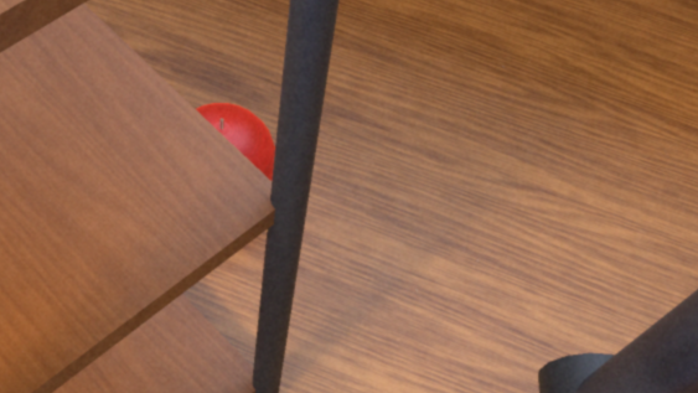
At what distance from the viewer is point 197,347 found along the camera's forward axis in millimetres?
762

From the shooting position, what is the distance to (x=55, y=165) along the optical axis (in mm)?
554

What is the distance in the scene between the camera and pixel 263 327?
668 mm

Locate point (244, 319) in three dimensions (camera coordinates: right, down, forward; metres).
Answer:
(-0.074, 0.087, 0.794)

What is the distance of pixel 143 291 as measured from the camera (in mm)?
523

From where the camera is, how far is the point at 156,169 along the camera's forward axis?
56.0 cm

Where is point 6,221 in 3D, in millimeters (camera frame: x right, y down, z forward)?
(-165, 12, 534)

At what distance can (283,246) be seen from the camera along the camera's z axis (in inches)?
22.85

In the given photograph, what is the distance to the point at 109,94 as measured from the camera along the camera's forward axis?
1.905 ft

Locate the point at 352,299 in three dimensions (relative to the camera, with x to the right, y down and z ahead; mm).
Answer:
(3, 74, 812)

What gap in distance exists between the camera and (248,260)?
81.9 cm

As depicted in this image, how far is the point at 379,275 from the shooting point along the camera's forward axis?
0.825m

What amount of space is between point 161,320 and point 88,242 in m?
0.245

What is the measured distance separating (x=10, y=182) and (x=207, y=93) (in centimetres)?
36.2
